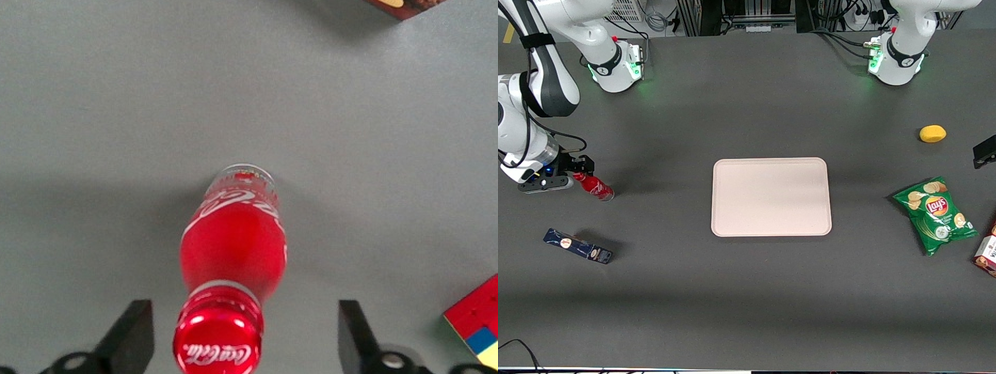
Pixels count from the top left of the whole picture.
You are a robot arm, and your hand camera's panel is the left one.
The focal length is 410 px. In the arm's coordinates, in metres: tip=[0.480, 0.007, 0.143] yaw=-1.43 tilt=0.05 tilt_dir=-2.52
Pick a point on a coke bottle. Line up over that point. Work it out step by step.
Coke bottle: at (232, 248)
Spot straight below the gripper: (240, 314)
Gap right in the image: about -0.003 m
Gap up in the image: about 0.023 m
Image right, in the arm's axes = (cos(yaw), sin(yaw)) = (cos(-1.43), sin(-1.43)) = (0.140, -0.990)
Image up, in the arm's axes = (-sin(yaw), cos(yaw)) = (0.990, 0.140)
Move = gap right * image right + gap up * image up = -0.003 * (0.140, -0.990) + 0.023 * (0.990, 0.140) = (0.022, 0.006) m
Goal = tip + move = (0.480, 0.007) + (0.022, 0.006) = (0.502, 0.013) m
Distance to move = sqrt(0.022^2 + 0.006^2) = 0.023 m
Lined up already (within 0.02 m)? 0.023 >= 0.02, so no
